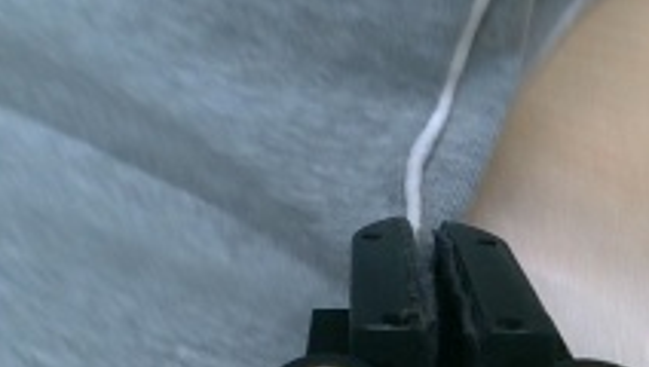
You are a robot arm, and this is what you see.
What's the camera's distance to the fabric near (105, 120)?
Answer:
about 13.2 centimetres
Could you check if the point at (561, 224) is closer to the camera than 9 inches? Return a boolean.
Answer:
true
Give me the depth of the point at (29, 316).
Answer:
about 10.9 centimetres
